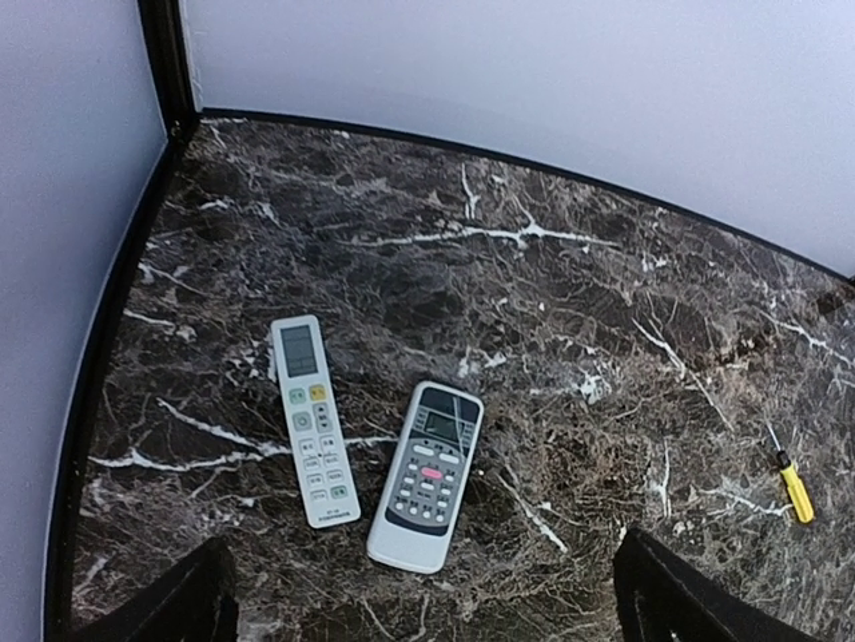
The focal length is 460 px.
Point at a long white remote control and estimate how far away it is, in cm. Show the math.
Position in the image: (422, 494)
Opposite edges: (391, 467), (463, 489)
Apparent span = √((463 − 391)² + (489 − 467)²) = 75 px
Physical span ≈ 5.2 cm
Distance from the camera = focal length × physical span ÷ apparent span = 460 × 5.2 ÷ 75 = 31.9 cm
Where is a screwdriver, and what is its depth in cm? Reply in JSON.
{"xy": [796, 491], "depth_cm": 36.7}
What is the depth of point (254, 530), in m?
0.278
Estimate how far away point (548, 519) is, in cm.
32.3
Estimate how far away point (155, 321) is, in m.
0.321
